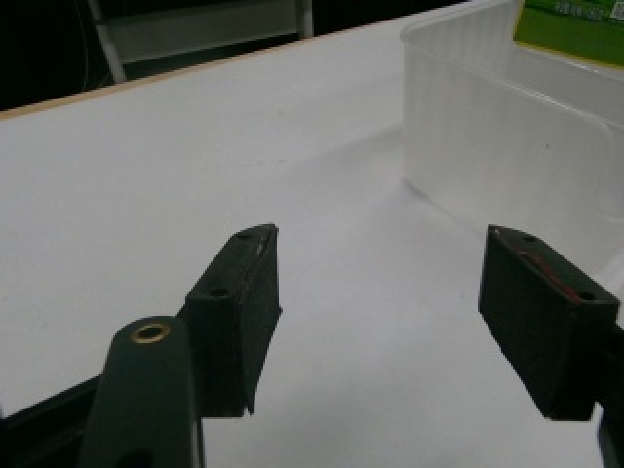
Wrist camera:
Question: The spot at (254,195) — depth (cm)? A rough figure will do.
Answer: Depth: 27 centimeters.

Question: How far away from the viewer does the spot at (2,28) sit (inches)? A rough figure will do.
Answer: Roughly 50 inches.

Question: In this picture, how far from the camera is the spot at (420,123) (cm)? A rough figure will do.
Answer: Close to 23 centimeters.

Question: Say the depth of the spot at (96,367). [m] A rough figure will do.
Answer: 0.19 meters or so.

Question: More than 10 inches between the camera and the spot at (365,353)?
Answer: no

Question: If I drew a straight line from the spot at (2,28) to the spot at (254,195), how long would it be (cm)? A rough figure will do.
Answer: That's roughly 144 centimeters.

